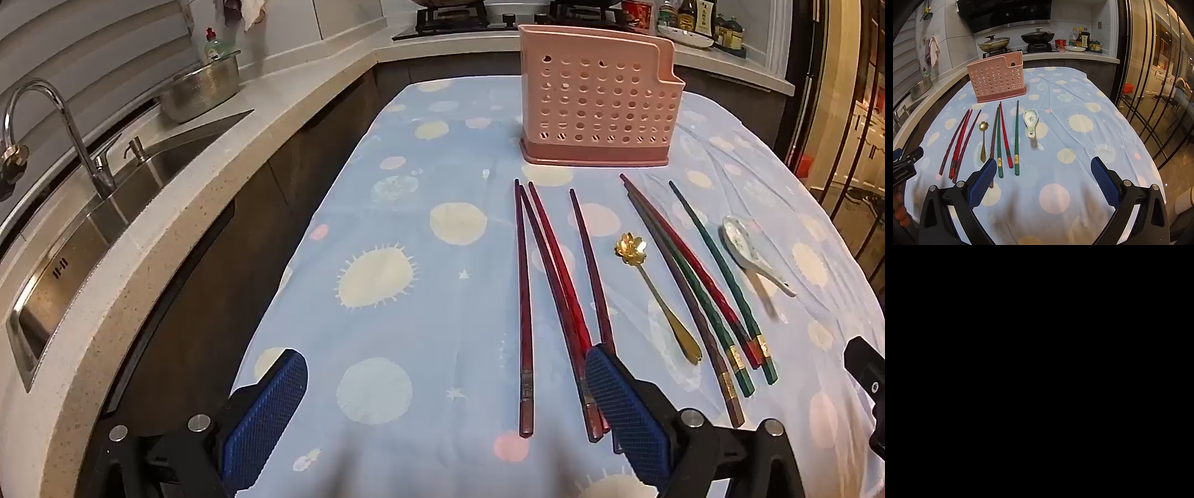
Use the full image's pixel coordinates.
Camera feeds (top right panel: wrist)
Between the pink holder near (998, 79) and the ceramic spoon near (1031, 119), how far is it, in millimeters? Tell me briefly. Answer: Straight-line distance, the ceramic spoon near (1031, 119) to the pink holder near (998, 79): 180 millimeters.
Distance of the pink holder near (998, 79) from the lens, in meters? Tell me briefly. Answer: Relative to the camera, the pink holder near (998, 79) sits at a depth of 0.330 meters.
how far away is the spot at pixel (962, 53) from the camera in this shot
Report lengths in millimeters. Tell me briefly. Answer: The distance from the camera to the spot at pixel (962, 53) is 769 millimeters.
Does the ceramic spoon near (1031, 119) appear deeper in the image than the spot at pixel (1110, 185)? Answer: yes
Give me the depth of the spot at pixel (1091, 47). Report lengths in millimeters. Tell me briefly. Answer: The distance between the lens and the spot at pixel (1091, 47) is 955 millimeters.
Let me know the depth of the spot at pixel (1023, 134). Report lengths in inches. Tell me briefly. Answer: The camera sees the spot at pixel (1023, 134) at a depth of 9.9 inches.
